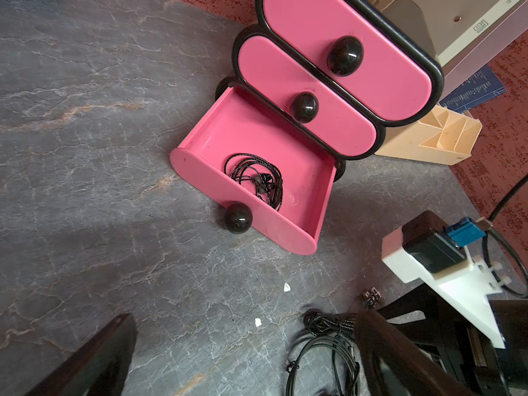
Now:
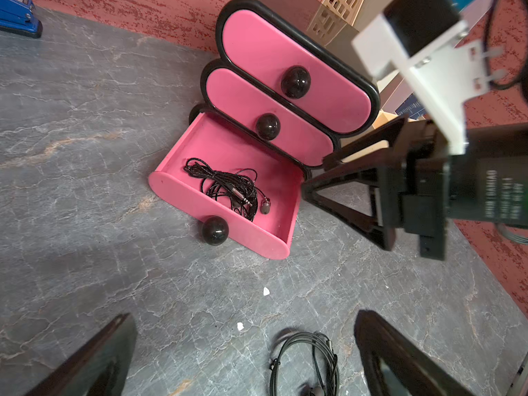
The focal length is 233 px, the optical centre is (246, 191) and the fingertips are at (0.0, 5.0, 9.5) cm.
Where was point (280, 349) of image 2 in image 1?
[300, 352]
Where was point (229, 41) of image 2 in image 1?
[271, 3]
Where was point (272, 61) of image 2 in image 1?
[319, 30]
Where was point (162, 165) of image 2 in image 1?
[185, 142]
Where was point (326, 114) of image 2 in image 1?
[374, 96]
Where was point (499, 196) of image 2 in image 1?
out of view
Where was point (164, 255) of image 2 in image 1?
[182, 239]
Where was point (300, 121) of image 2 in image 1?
[342, 103]
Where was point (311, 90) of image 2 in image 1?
[362, 66]
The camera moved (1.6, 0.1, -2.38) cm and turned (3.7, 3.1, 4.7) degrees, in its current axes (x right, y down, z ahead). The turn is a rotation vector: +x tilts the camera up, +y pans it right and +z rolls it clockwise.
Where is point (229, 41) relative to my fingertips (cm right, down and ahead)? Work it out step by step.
Match in image 1: (271, 3)
Lens distortion: small
With the camera's turn undone = (271, 3) rotated by (-3.7, -3.1, -4.7) degrees = (243, 26)
Parallax in y = 26 - 41 = -15 px
Pixels from centre = 26 - 191 = -165 px
Depth = (focal length · move down - pixels from centre · move ahead) / parallax = (233 · 0.1 - (-165) · (-2.38)) / (-15) = (23.3 - 392.7) / (-15) = -369.4 / (-15) = 24.6 cm
Right of the camera ≈ -1.8 cm
Down from the camera ≈ -14.8 cm
Offset = (right, down, depth) - fingertips = (-1.8, -14.8, 24.6) - (0.0, 5.0, 9.5) = (-1.8, -19.8, 15.1) cm
Would the fingertips close on that exact spot? no
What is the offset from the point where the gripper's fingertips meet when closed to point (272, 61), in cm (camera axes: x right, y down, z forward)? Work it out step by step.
Match in image 1: (319, 30)
Lens distortion: small
With the camera's turn undone = (319, 30) rotated by (-3.7, -3.1, -4.7) degrees = (291, 49)
Parallax in x = 291 - 272 = 19 px
Pixels from centre = 291 - 246 = 45 px
Depth = (focal length · move right - pixels from centre · move ahead) / parallax = (233 · 1.6 - 45 · (-2.38)) / 19 = (372.8 - (-107.1)) / 19 = 479.9 / 19 = 25.3 cm
Right of the camera ≈ 2.8 cm
Down from the camera ≈ -13.2 cm
Offset = (right, down, depth) - fingertips = (2.8, -13.2, 25.3) - (0.0, 5.0, 9.5) = (2.8, -18.2, 15.8) cm
Would the fingertips close on that exact spot? no
